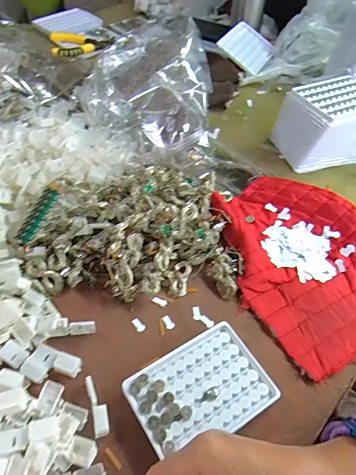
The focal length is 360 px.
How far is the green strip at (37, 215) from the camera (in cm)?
45.4
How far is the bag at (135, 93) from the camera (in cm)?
54.9
